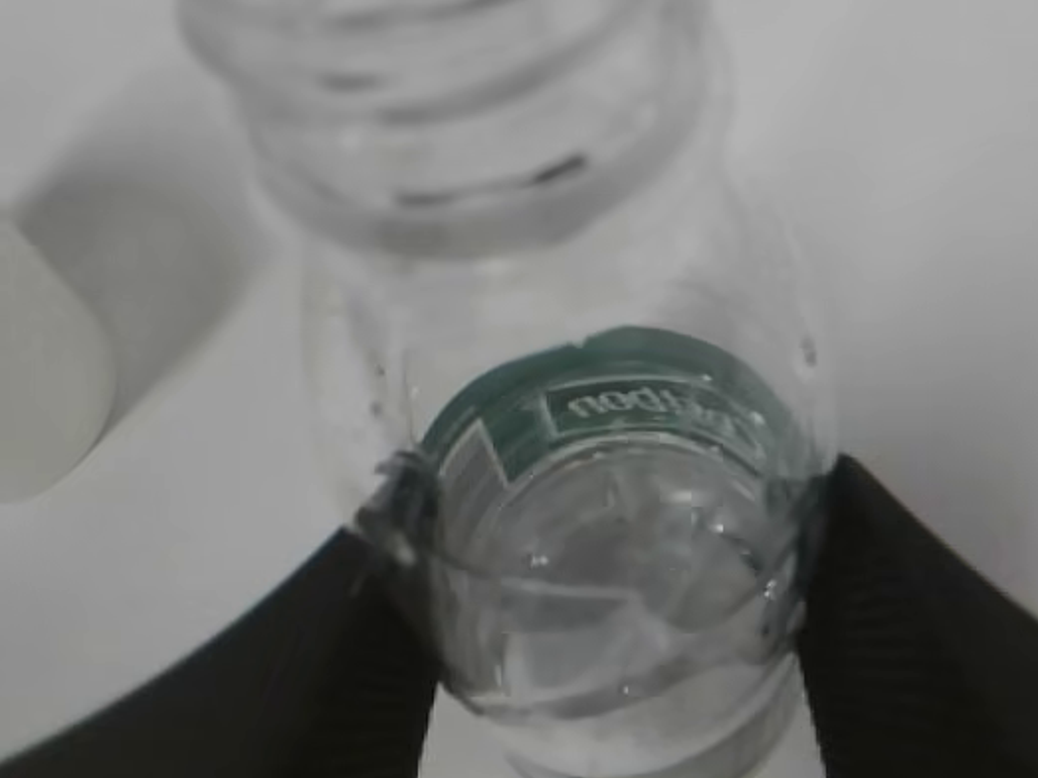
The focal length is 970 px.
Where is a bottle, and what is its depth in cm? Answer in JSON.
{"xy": [432, 70], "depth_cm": 28.9}
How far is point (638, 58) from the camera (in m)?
0.289
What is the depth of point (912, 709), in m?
0.081
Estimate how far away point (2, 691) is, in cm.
21.3
